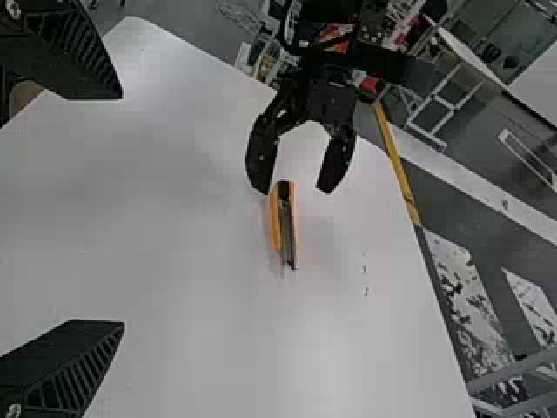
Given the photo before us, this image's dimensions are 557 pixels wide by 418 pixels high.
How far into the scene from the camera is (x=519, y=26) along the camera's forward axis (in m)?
6.571

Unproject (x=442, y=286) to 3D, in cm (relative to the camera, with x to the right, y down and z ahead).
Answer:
(87.7, 41.5, 205.6)

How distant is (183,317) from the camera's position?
33.8 centimetres

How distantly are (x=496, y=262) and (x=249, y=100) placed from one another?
2.515 metres

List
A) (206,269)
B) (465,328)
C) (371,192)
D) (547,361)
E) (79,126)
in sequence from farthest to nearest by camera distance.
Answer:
(465,328)
(547,361)
(371,192)
(79,126)
(206,269)

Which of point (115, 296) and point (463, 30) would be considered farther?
point (463, 30)

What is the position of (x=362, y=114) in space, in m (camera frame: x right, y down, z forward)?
(0.690, -0.783, 3.139)

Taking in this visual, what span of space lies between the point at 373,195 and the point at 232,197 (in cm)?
30.2

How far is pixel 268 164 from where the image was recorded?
1.423 ft

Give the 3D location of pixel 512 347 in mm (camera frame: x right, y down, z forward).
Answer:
(1219, 724, 2013)

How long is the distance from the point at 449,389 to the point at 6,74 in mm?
1164

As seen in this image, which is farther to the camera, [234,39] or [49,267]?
[234,39]

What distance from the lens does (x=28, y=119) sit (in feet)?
1.284

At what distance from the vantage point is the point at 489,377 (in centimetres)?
135.0

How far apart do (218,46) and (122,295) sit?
256.6 centimetres

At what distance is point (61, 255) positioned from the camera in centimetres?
31.6

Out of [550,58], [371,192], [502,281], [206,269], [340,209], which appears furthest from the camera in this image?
[550,58]

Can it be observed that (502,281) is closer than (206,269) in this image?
No

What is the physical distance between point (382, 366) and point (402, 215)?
1.083ft

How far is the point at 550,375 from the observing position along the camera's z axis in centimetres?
129.3

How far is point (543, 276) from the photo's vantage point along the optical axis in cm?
287.5

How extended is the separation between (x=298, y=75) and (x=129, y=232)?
9.85 inches

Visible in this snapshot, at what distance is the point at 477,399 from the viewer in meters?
1.483
